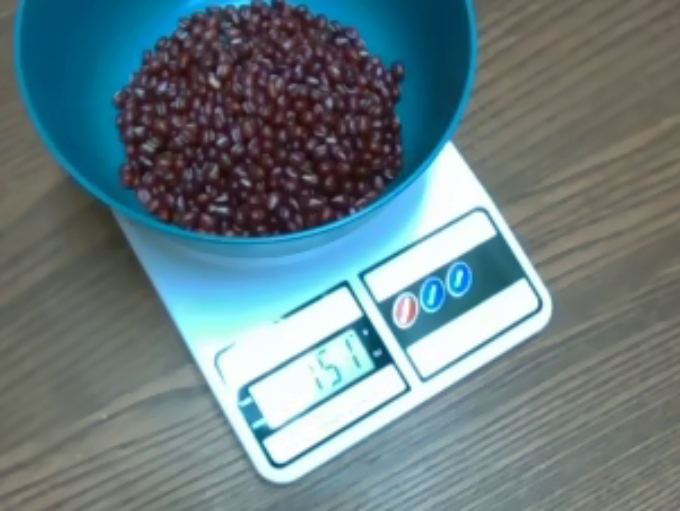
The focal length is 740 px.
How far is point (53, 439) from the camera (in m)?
0.32
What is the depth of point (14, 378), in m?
0.33
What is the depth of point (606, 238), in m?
0.36
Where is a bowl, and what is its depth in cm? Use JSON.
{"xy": [80, 23], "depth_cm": 29.6}
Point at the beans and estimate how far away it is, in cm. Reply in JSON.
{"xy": [260, 114], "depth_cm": 30.9}
